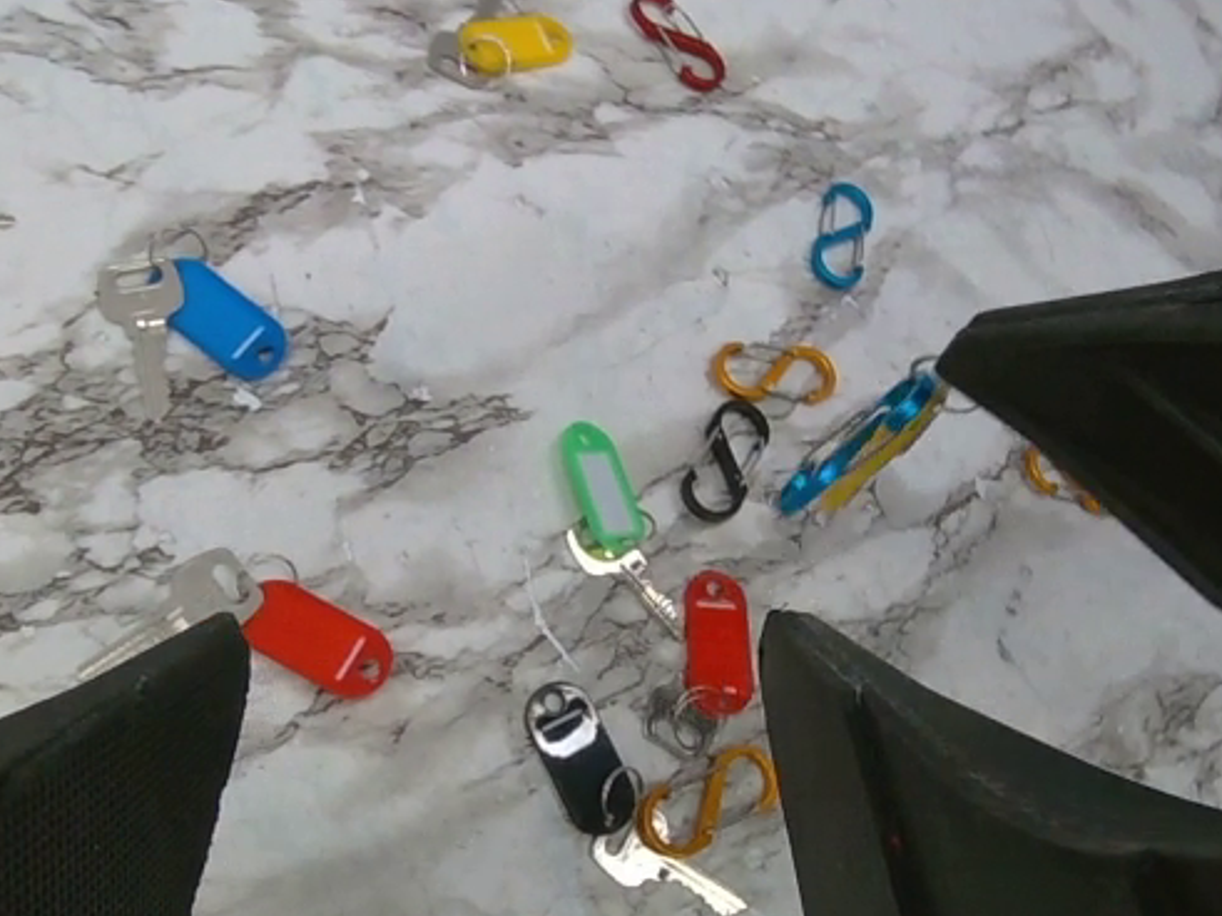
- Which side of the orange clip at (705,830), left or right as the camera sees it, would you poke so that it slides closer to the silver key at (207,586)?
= right
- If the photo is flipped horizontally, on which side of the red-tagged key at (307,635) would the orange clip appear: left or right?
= left
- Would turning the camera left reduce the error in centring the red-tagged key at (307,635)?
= yes
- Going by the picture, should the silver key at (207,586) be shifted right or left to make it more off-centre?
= left
